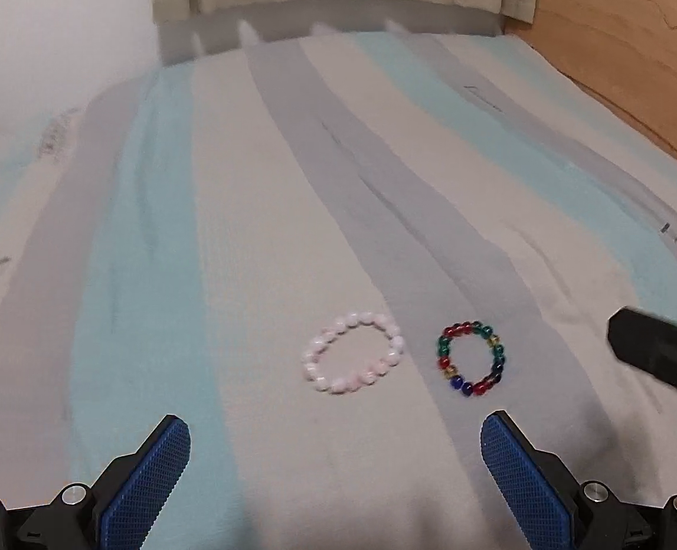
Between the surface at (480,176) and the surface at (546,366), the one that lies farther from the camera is the surface at (480,176).
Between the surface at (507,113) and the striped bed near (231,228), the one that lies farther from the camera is the surface at (507,113).
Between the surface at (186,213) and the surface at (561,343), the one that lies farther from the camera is the surface at (186,213).
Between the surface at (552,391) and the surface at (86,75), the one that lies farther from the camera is the surface at (86,75).
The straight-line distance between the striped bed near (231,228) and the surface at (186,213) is 3 inches.
